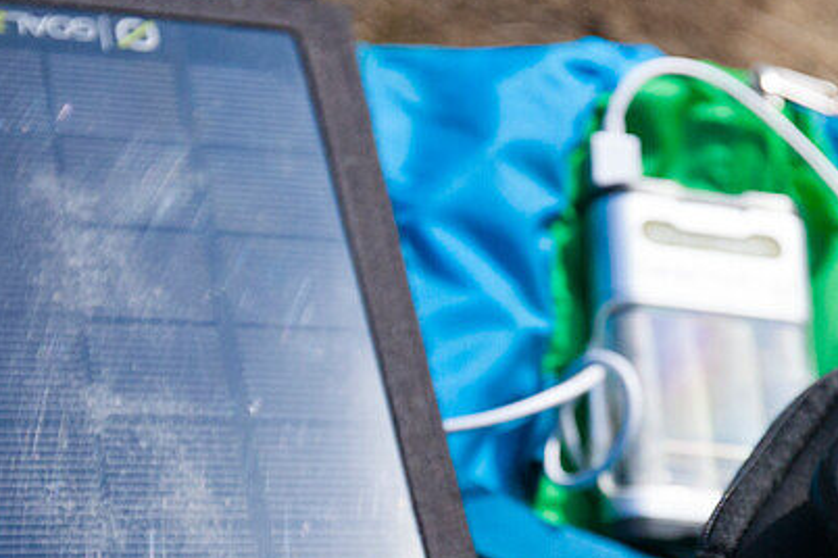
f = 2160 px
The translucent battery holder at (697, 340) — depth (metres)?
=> 0.468
